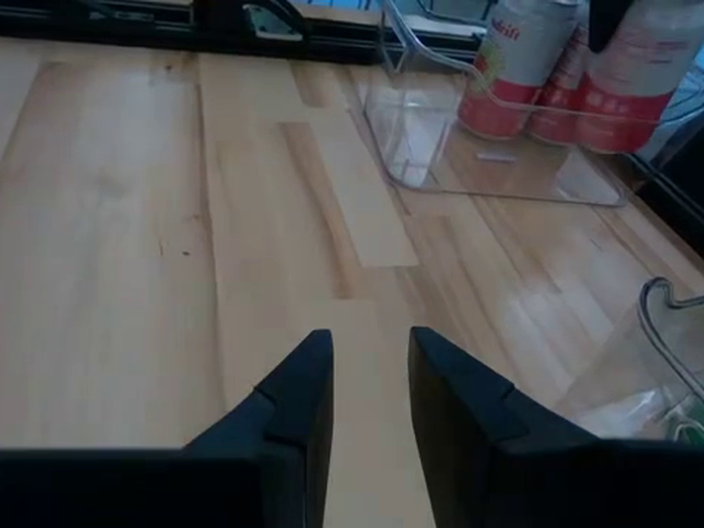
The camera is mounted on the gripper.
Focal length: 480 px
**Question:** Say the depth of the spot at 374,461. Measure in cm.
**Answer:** It's roughly 22.4 centimeters from the lens.

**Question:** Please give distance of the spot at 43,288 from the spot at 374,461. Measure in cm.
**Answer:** About 19.6 centimeters apart.

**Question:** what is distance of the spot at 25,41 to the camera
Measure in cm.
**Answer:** Close to 42.5 centimeters.

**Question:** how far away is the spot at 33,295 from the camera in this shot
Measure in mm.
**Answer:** Somewhere near 242 millimeters.

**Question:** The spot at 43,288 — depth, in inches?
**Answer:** 9.7 inches from the camera.

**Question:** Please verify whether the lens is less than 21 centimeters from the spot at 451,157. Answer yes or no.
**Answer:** No

